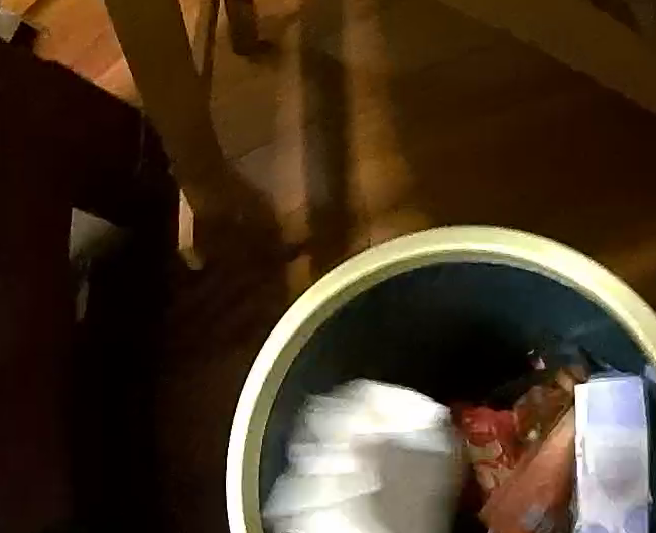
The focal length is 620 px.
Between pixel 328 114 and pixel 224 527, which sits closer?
pixel 224 527

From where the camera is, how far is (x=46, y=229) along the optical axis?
24.17 inches

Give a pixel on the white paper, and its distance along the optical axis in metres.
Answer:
(378, 477), 0.302 metres

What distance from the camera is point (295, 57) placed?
72.9 cm

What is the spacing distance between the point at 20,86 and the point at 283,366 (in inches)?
20.42

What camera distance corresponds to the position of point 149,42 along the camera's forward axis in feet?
1.04

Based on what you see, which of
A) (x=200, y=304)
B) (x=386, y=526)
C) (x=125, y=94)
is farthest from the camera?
(x=125, y=94)

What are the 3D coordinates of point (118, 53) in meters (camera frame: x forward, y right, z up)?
(1.016, -0.386, 0.384)

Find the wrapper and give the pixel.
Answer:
(508,452)

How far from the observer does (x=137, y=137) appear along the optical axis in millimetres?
788

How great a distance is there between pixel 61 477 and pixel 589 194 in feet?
1.79

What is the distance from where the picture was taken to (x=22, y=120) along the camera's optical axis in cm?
60.7

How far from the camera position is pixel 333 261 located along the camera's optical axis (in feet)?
2.00

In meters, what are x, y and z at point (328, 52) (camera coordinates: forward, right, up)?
(0.703, -0.010, 0.252)

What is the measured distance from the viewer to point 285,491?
1.016 ft

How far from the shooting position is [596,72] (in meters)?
0.34

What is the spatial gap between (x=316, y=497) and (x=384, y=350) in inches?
3.68

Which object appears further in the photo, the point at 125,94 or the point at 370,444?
the point at 125,94

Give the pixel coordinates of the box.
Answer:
(615,487)

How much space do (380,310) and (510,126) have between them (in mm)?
305
